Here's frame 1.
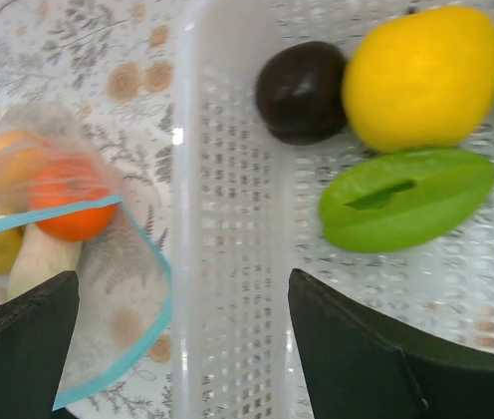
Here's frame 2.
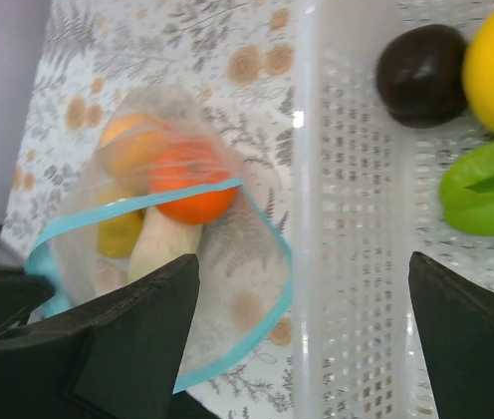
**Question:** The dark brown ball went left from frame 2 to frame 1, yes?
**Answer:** yes

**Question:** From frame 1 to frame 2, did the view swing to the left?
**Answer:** yes

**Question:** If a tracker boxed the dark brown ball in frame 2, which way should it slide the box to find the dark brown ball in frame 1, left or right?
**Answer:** left

